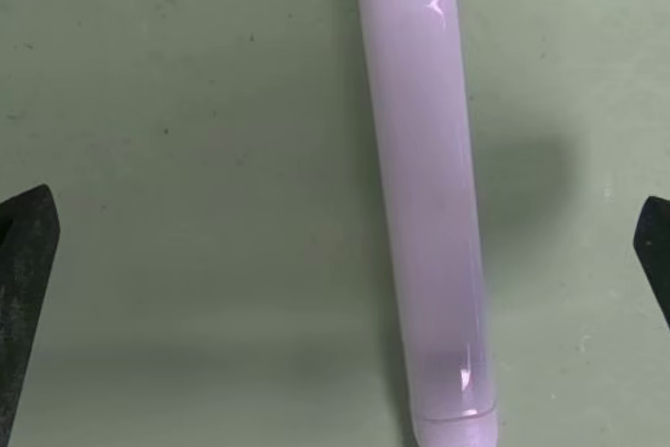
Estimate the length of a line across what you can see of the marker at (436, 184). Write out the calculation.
Physical size ~ 1.6 cm
Edge pixels: (383, 190), (473, 181)
Size in pixels = sqrt((473 - 383)**2 + (190 - 181)**2) = 90 px
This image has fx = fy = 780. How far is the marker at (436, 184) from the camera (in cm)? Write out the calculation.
Distance = focal length * physical size / size in pixels = 780 * 1.6 / 90 = 13.9 cm
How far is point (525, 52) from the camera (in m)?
0.142
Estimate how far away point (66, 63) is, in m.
0.144
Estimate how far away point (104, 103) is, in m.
0.146
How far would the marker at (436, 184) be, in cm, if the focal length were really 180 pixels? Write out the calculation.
Distance = focal length * physical size / size in pixels = 180 * 1.6 / 90 = 3.2 cm
